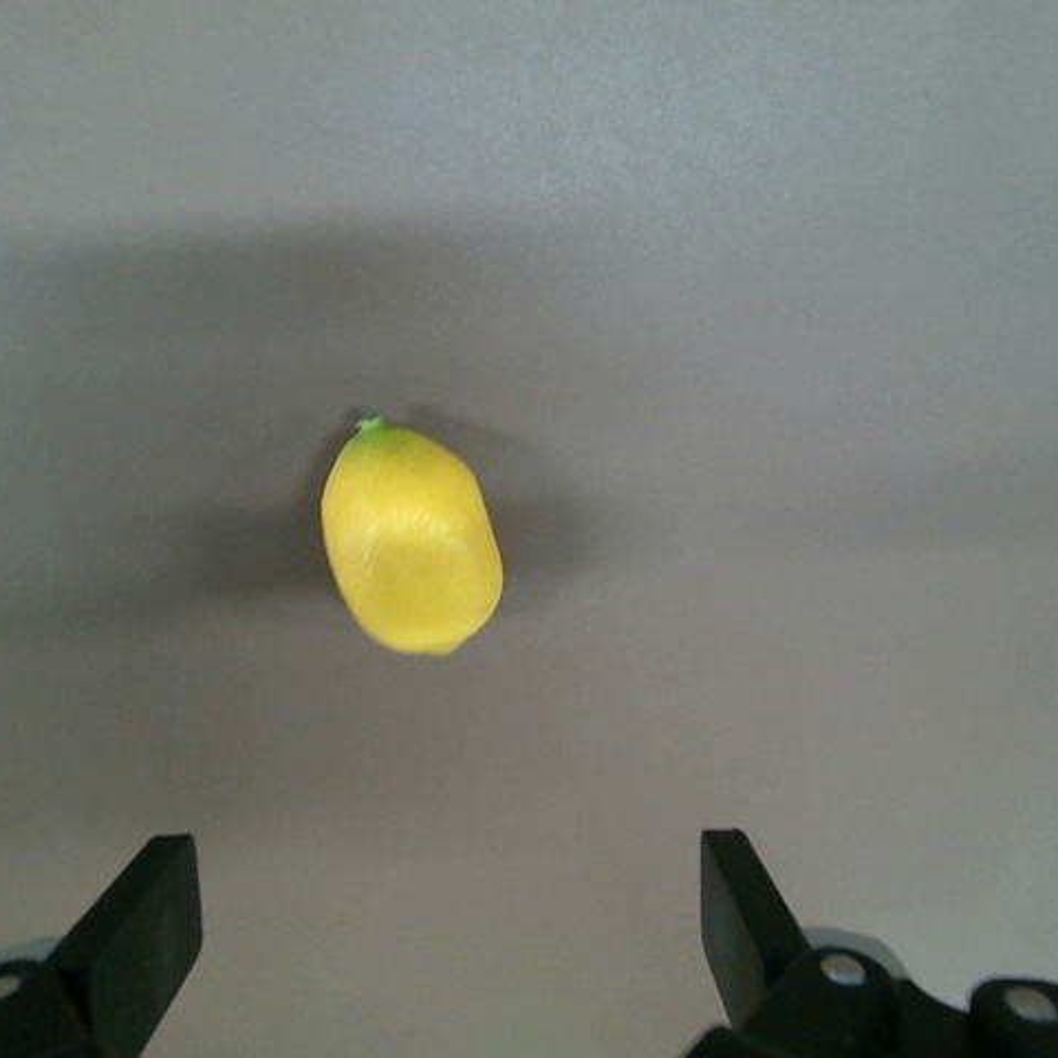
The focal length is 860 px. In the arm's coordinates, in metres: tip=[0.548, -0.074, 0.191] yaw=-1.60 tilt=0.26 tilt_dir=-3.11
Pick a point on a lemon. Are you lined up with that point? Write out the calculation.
Lemon: at (411, 536)
Going straight down, the gripper lands at: (465, 549)
Gap right in the image ~ -0.019 m
Gap up in the image ~ 0.005 m
Image right, in the arm's axes = (cos(yaw), sin(yaw)) = (cos(-1.60), sin(-1.60)) = (-0.029, -1.000)
Image up, in the arm's axes = (-sin(yaw), cos(yaw)) = (1.000, -0.029)
Move = gap right * image right + gap up * image up = -0.019 * (-0.029, -1.000) + 0.005 * (1.000, -0.029) = (0.006, 0.019) m
Goal = tip + move = (0.548, -0.074) + (0.006, 0.019) = (0.554, -0.055) m
Length of the move = sqrt(0.006**2 + 0.019**2) = 0.01992 m
Lined up (within 0.02 m)? 0.01992 < 0.02, so yes
